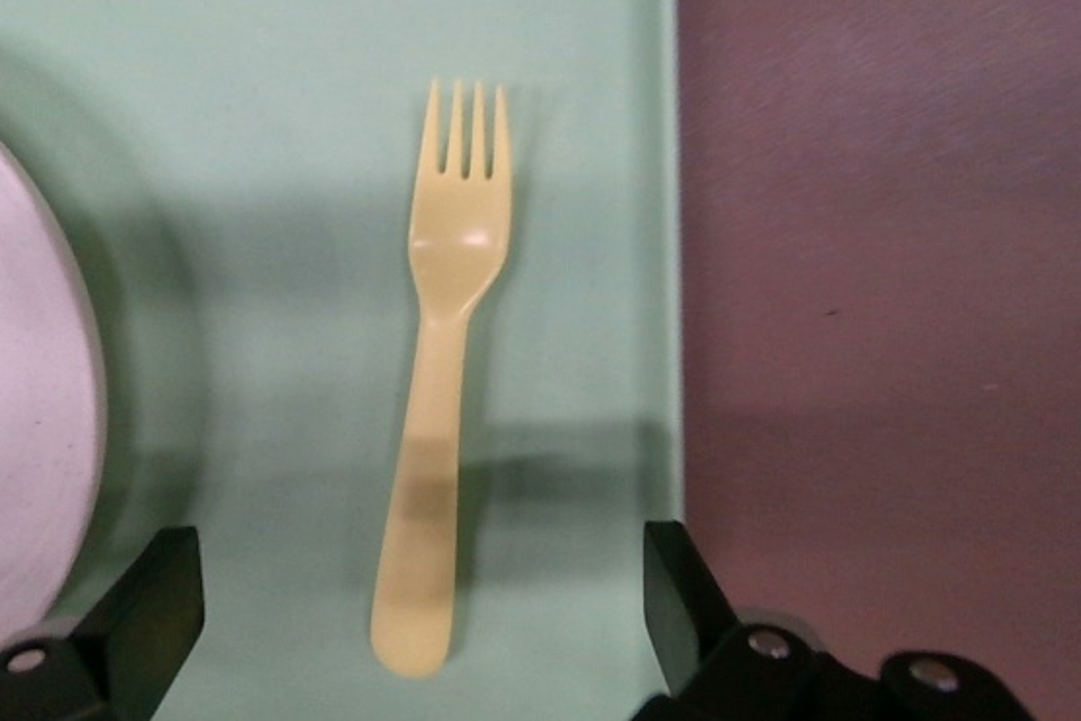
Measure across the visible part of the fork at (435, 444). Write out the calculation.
Actual size ≈ 15.7 cm
Endpoints: (410, 674), (475, 85)
Size in pixels = √((475 - 410)² + (674 - 85)²) = 593 px
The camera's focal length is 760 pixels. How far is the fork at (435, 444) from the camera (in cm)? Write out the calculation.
Distance = focal length · actual size / size in pixels = 760 · 15.7 / 593 = 20.1 cm
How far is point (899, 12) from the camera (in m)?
0.174
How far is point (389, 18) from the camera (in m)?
0.187
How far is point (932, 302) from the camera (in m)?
0.180
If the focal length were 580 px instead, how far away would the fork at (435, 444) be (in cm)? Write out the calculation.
Distance = focal length · actual size / size in pixels = 580 · 15.7 / 593 = 15.4 cm
